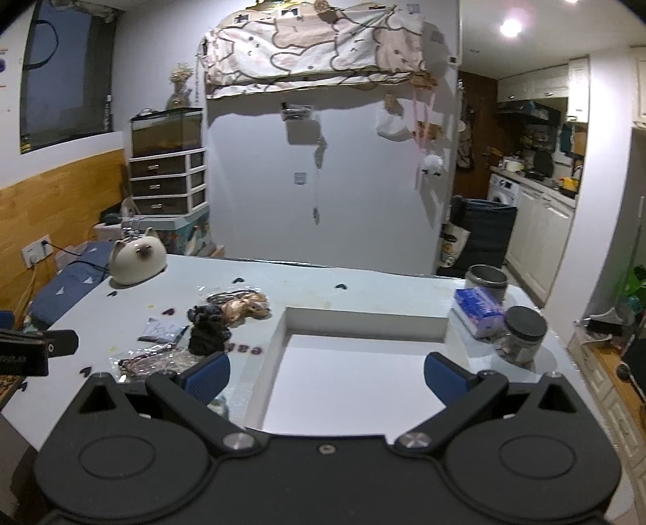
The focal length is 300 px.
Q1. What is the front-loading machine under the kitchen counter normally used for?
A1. It is used for washing clothes.

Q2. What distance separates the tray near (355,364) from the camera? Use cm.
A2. 50.4cm

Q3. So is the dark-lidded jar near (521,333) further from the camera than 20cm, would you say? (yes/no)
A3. yes

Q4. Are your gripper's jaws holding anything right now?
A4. No, they're empty.

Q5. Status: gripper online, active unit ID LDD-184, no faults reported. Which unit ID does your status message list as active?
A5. LDD-184

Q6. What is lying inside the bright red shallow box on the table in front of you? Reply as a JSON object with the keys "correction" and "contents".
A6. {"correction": "The shallow box is white, not bright red.", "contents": "nothing, it is empty"}

